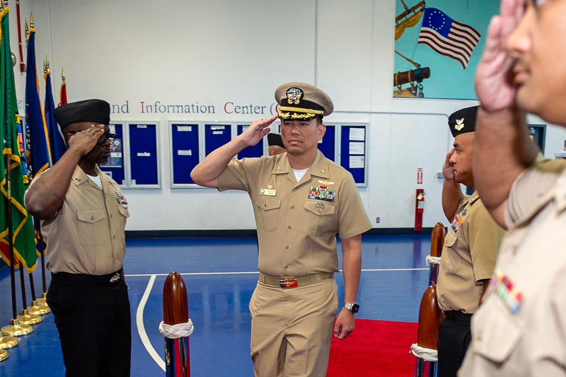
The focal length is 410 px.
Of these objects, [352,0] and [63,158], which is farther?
[352,0]

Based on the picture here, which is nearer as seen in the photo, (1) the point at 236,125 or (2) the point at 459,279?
(2) the point at 459,279

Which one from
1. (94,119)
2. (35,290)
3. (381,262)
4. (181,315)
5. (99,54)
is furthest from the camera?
(99,54)

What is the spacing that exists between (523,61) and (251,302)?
2066 millimetres

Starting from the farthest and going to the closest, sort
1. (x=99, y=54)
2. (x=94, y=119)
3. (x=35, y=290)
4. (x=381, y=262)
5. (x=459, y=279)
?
(x=99, y=54), (x=381, y=262), (x=35, y=290), (x=94, y=119), (x=459, y=279)

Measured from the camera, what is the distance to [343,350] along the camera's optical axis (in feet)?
12.5

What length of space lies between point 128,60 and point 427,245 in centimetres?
681

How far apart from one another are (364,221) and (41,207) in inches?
70.9

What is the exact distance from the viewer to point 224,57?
823cm

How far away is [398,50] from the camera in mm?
8633

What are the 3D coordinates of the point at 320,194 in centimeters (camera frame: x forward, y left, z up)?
(242, -22, -3)

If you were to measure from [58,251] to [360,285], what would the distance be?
13.5 ft

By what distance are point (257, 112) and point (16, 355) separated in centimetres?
593

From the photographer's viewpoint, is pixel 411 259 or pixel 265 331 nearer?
pixel 265 331

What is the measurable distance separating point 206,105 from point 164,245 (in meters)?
2.88

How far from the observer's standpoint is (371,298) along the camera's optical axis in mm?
5188

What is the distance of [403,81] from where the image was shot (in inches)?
343

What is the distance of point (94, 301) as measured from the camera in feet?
7.94

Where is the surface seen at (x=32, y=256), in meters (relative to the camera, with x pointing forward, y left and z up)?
(4.24, 2.57, -0.70)

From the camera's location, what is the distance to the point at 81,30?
7.90 meters

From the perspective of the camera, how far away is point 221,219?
8.55m

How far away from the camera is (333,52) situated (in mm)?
8430

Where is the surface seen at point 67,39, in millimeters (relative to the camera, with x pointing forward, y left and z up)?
(7879, 4123, 2837)
